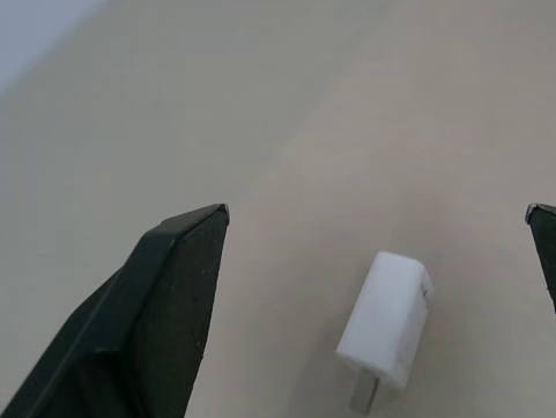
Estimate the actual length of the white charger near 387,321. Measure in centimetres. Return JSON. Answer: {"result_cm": 6.8}
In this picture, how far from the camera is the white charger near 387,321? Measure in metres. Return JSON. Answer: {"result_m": 0.173}
